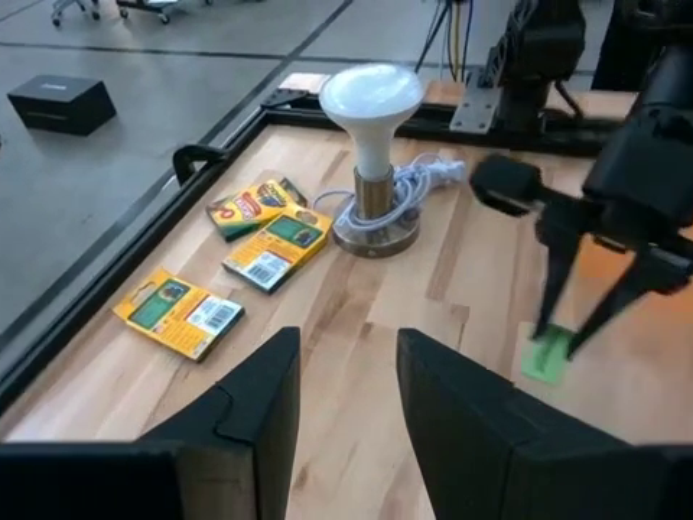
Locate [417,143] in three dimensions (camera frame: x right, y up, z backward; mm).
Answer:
(96, 159, -654)

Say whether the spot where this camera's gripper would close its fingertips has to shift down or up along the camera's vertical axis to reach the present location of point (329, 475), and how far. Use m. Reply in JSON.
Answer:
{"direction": "down", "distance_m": 0.140}

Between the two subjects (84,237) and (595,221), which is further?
(84,237)

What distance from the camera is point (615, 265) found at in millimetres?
465

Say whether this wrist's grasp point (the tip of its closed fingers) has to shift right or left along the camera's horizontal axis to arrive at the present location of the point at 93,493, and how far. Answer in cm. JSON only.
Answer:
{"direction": "left", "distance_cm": 2.0}

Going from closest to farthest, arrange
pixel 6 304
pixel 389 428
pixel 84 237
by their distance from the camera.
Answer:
1. pixel 389 428
2. pixel 6 304
3. pixel 84 237

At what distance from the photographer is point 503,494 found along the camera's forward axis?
0.203ft

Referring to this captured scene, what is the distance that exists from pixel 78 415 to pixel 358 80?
391 mm

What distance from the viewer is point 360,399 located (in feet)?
1.27

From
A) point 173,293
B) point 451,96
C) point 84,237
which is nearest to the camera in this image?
point 173,293

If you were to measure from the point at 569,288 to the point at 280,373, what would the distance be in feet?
1.44

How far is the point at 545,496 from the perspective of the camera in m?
0.05

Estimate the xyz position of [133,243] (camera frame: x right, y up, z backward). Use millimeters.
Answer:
(-247, 19, -521)

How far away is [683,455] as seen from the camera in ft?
0.12

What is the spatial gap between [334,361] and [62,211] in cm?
211.2

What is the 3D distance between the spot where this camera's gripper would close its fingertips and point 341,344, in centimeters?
32.2

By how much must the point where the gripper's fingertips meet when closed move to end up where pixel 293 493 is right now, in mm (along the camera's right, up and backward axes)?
(-39, -150, -226)

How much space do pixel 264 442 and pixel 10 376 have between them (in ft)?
1.50

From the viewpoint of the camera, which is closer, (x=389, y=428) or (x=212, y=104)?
(x=389, y=428)

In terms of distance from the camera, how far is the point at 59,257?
1.82 meters

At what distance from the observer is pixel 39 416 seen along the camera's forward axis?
388 mm

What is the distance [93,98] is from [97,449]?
3006mm

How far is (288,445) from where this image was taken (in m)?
0.09

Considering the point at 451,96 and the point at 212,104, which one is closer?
the point at 451,96

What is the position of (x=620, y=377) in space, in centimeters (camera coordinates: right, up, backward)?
(21.6, -9.4, -38.9)

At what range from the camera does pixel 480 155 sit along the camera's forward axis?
0.63m

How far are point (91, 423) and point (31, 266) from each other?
70.11 inches
